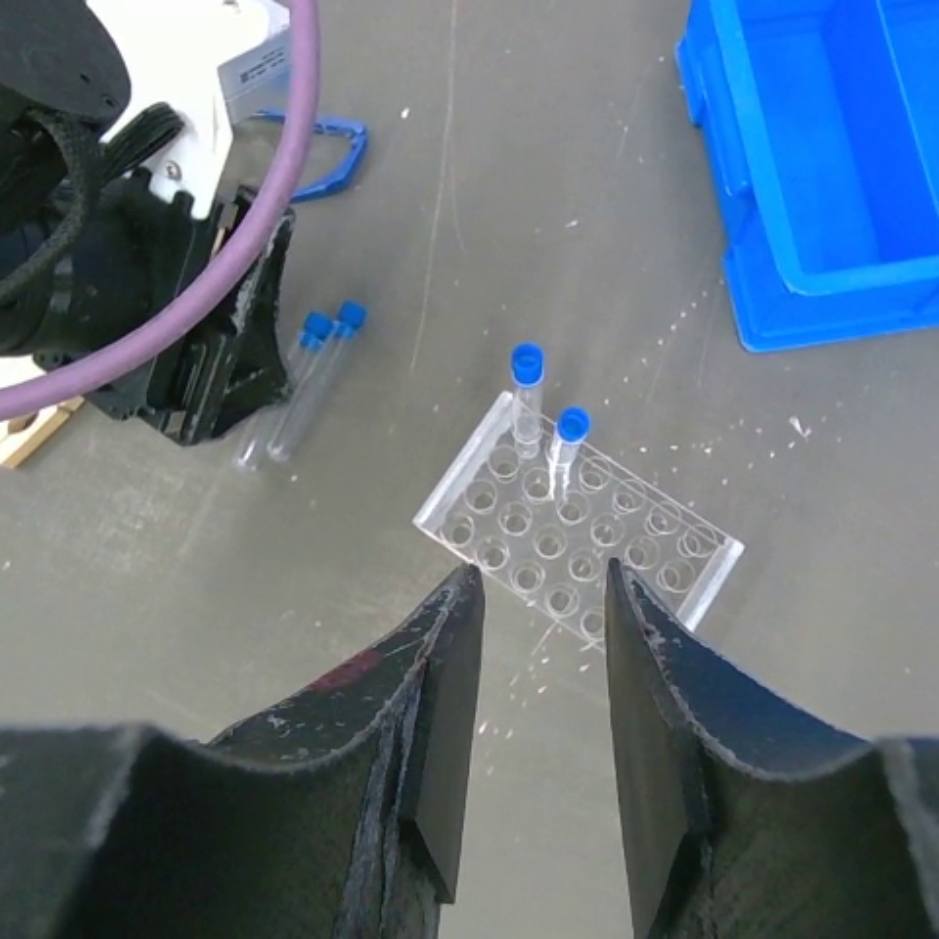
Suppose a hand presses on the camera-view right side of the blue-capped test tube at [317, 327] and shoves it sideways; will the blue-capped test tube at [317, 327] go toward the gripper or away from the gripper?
away from the gripper

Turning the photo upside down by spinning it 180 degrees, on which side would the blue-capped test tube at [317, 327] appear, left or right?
right

